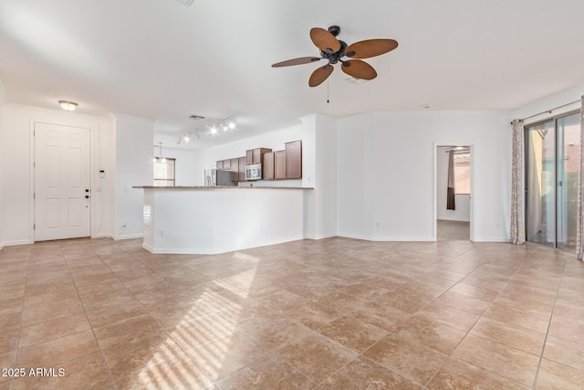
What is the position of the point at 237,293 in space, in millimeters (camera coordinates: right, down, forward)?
(-563, 1022, 2793)

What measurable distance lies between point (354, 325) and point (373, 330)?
5.8 inches

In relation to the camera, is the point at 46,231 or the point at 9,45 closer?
the point at 9,45

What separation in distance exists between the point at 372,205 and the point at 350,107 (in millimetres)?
2128

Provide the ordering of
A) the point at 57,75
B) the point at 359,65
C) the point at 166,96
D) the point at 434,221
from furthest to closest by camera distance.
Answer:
the point at 434,221, the point at 166,96, the point at 57,75, the point at 359,65

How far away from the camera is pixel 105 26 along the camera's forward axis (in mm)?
2730

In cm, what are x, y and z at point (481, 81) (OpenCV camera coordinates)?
(289, -173, 411)

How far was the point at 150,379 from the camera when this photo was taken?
150 cm

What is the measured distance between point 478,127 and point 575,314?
443 cm

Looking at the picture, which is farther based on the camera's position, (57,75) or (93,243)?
(93,243)

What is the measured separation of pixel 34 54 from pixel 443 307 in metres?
5.36

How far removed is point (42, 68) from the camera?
366 centimetres

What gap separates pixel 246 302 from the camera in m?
2.56

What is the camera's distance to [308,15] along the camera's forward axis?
8.33 feet

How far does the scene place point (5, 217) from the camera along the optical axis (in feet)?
16.8

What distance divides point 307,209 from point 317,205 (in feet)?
0.89

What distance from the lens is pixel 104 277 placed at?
3311 millimetres

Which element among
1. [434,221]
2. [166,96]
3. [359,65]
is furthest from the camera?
[434,221]

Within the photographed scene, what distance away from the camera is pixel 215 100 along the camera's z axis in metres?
5.03

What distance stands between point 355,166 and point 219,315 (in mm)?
4654

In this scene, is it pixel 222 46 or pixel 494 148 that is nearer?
pixel 222 46

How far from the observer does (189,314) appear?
2.30 meters

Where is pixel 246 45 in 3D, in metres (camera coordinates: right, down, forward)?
(-0.52, -1.71, 3.09)
